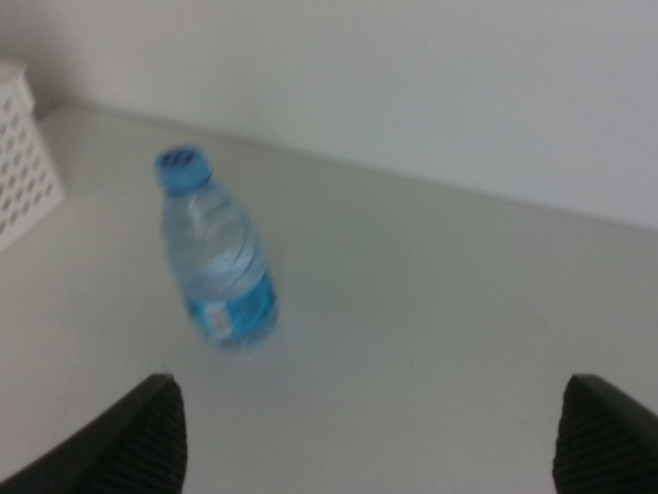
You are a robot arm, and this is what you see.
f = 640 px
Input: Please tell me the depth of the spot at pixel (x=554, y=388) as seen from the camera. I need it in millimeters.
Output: 432
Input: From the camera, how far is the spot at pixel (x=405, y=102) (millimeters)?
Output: 563
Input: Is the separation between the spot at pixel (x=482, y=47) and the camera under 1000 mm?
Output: Yes
